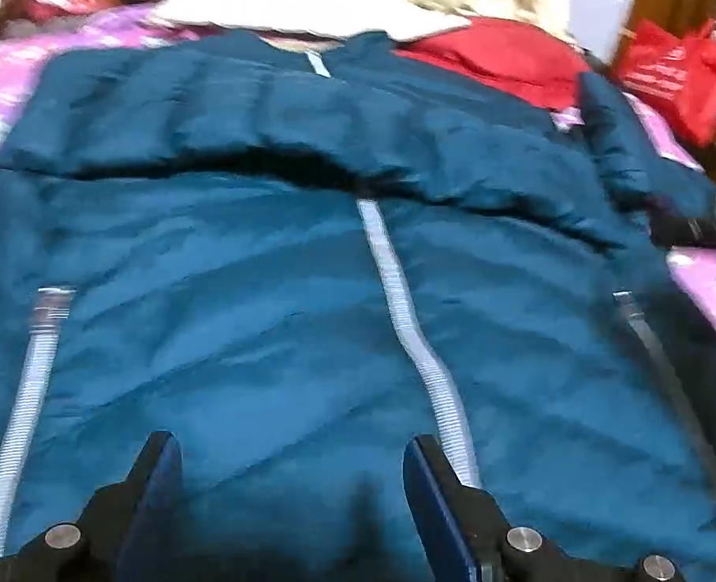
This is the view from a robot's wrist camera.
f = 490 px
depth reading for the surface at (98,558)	2.4 inches
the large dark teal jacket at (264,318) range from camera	8.4 inches
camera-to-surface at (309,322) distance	8.6 inches
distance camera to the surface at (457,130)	13.5 inches
